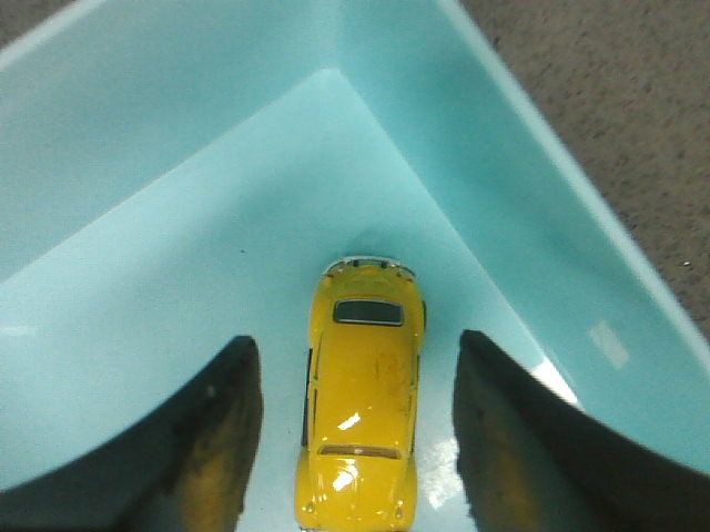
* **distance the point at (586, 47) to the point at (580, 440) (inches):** 9
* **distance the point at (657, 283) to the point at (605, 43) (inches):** 6
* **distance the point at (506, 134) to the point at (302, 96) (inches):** 4
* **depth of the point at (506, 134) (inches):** 7
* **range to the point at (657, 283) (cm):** 15
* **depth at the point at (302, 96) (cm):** 24
